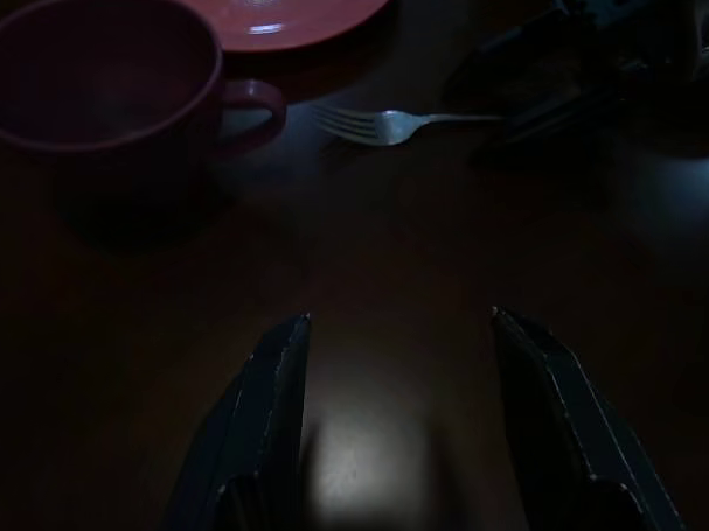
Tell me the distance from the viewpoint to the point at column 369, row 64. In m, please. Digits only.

0.297

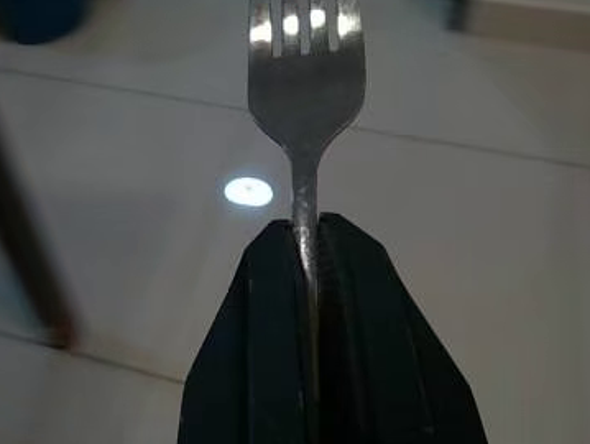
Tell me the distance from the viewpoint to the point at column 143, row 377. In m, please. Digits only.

0.856

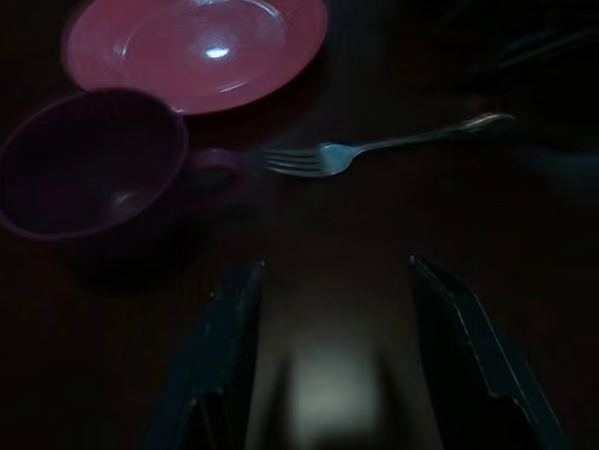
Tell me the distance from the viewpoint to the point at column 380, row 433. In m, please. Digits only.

0.180

